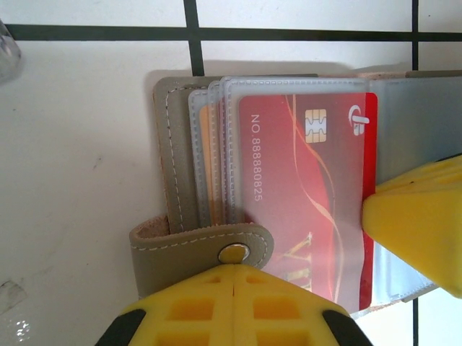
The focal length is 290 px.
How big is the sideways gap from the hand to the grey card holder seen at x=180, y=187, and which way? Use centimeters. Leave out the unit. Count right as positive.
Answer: -1.6
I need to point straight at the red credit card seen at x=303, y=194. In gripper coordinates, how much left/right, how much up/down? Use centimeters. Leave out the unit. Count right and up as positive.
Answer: [+2.3, +2.5]
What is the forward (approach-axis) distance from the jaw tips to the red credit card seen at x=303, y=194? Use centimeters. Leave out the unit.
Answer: 1.2
